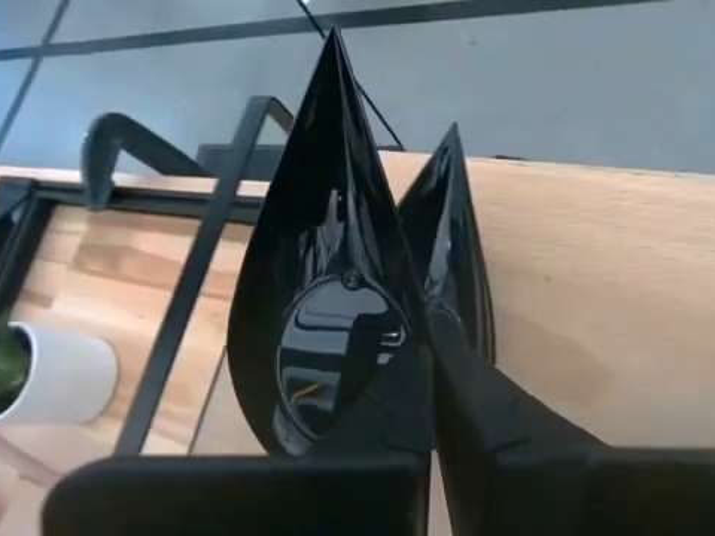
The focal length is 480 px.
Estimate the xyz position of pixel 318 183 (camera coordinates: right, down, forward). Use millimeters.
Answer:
(-10, -23, 131)

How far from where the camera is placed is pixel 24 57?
250.8 cm

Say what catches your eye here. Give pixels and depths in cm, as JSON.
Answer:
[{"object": "green plant", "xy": [39, 371], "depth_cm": 36.5}, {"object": "teardrop plate", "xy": [322, 283], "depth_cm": 13.5}]

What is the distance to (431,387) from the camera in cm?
7.7

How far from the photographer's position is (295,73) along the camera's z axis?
164.5 cm

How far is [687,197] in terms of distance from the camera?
0.480 ft

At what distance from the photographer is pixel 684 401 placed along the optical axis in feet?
0.429

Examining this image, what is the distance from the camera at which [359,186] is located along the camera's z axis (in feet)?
0.419

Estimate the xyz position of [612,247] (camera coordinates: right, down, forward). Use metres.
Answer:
(0.083, -0.007, 0.152)

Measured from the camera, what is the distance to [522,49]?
51.37 inches

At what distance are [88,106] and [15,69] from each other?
0.744 metres

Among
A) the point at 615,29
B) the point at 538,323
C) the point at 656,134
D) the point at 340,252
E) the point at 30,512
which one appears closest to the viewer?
the point at 340,252

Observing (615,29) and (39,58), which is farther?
(39,58)

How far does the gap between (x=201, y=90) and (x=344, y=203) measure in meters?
1.905

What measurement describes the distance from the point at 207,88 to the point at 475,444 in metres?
1.966

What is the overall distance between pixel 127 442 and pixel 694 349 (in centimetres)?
18.2

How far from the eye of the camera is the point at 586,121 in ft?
3.817

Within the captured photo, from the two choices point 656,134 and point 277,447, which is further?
point 656,134
